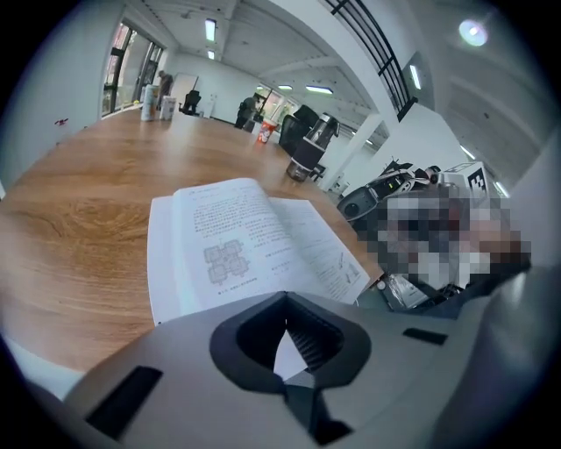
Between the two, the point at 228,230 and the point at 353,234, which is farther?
the point at 353,234

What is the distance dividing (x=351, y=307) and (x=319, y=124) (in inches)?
19.35

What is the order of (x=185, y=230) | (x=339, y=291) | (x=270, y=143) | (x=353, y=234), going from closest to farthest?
(x=185, y=230)
(x=339, y=291)
(x=353, y=234)
(x=270, y=143)

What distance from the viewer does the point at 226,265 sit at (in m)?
0.141

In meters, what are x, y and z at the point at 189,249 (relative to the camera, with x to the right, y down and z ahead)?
(-0.111, 0.027, 0.137)

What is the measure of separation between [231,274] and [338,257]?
217 mm

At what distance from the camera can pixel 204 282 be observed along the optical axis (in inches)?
4.73

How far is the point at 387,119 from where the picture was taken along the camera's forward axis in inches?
86.04

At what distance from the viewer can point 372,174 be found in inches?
121.05

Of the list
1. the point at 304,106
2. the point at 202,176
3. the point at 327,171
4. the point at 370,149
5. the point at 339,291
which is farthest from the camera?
the point at 370,149

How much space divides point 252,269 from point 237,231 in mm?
57

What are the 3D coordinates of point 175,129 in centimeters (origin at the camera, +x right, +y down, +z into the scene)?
(-39.7, -35.9, 34.0)

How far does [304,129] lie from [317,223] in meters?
1.537

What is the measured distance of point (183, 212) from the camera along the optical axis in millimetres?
163

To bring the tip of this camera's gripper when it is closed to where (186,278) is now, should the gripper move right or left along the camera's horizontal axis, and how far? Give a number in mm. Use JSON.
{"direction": "left", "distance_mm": 110}

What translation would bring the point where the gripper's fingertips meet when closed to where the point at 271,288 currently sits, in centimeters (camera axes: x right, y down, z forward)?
(-2.2, 1.8, 3.5)

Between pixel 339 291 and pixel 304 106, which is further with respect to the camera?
pixel 304 106

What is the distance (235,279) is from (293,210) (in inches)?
8.14

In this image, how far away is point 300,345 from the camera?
0.079 meters

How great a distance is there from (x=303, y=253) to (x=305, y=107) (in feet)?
5.594

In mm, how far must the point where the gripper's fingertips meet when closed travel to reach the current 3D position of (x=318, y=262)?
126

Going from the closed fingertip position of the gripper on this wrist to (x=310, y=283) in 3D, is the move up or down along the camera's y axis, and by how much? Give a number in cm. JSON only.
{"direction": "down", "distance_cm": 2.9}

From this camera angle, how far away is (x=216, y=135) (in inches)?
17.91

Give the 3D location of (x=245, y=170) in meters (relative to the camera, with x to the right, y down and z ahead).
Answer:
(-0.106, -0.158, 0.349)

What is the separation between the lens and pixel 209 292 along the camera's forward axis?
11.6cm

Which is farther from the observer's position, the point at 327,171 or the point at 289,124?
the point at 327,171

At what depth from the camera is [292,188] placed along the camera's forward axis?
0.412 metres
